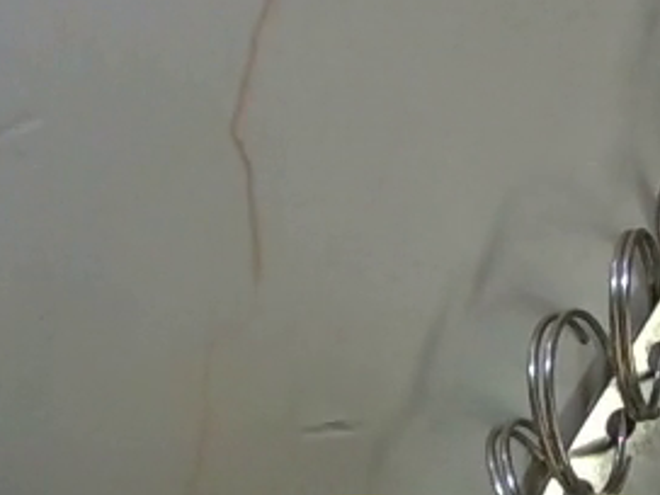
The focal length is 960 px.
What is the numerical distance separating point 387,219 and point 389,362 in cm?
1.7

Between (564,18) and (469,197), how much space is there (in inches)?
0.98

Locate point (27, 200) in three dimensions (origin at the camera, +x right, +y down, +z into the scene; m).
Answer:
(-0.031, -0.005, 0.104)

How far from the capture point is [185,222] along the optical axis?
107 millimetres

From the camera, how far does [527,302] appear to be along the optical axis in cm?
11.5

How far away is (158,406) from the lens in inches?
4.28

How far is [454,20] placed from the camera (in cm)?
11.0

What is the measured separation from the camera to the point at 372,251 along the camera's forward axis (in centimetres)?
11.1

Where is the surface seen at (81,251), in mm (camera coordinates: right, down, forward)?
(-26, 0, 106)

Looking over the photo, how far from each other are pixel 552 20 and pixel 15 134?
6.2cm

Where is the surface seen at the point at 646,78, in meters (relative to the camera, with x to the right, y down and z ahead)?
(0.040, -0.021, 0.115)

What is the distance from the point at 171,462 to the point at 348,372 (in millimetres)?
22

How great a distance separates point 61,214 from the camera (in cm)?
10.5

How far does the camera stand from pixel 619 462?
118 millimetres

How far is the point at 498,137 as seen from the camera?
0.113 meters

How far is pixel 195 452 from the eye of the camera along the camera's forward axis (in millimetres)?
110

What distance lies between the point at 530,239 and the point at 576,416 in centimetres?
2.3

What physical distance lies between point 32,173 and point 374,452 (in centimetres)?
4.9
